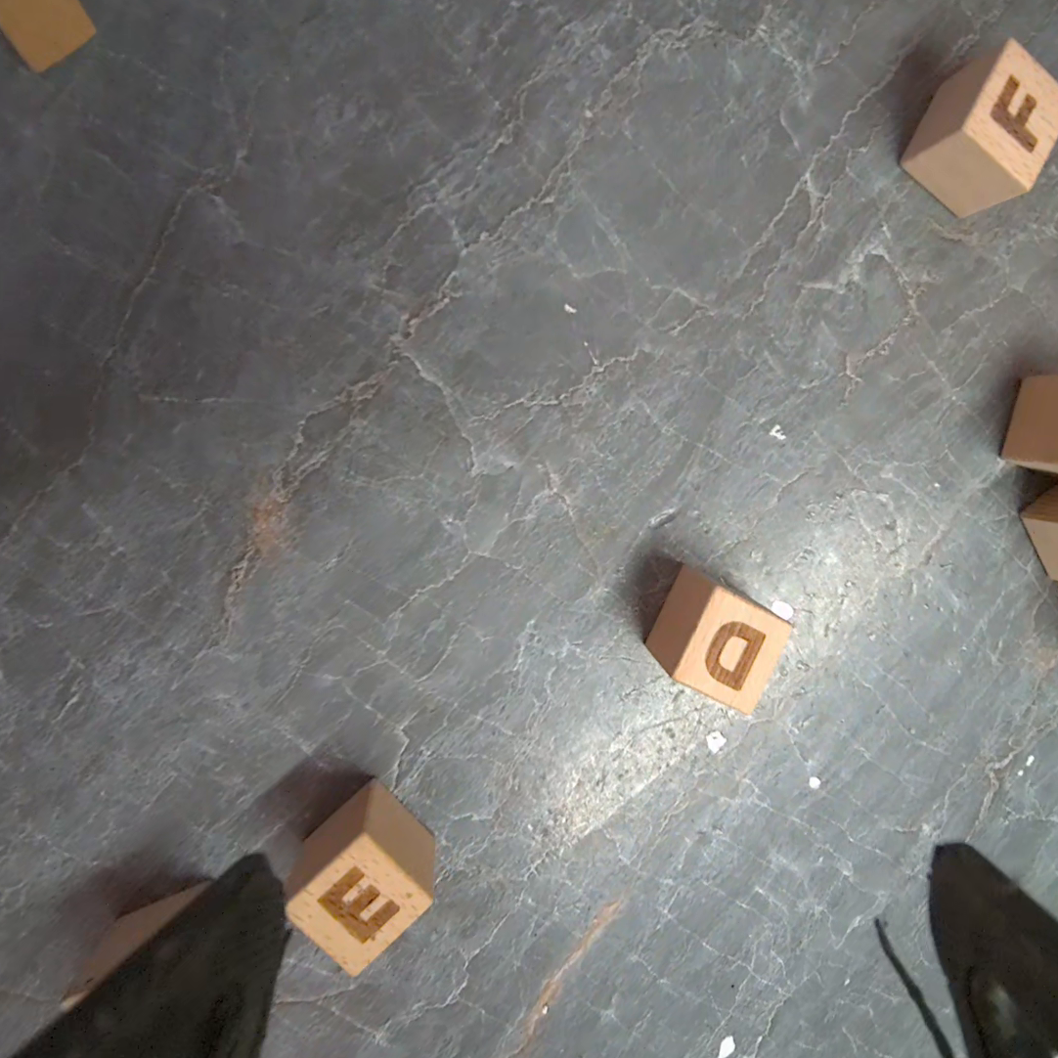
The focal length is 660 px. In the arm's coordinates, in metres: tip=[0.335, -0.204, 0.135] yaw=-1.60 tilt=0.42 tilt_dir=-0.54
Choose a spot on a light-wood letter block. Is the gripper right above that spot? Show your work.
Light-wood letter block: pixel (1000, 108)
Where the gripper would land: (528, 633)
Error right in the picture: about 0.140 m
Error up in the picture: about 0.149 m
Picture right, in the arm's axes = (cos(yaw), sin(yaw)) = (cos(-1.60), sin(-1.60)) = (-0.029, -1.000)
Picture up, in the arm's axes = (-sin(yaw), cos(yaw)) = (1.000, -0.029)
Move = error right * picture right + error up * picture up = 0.140 * (-0.029, -1.000) + 0.149 * (1.000, -0.029) = (0.145, -0.144) m
Goal = tip + move = (0.335, -0.204) + (0.145, -0.144) = (0.480, -0.348) m
Length of the move = sqrt(0.145^2 + (-0.144)^2) = 0.204 m
Lined up (within 0.02 m)? 0.204 >= 0.02, so no
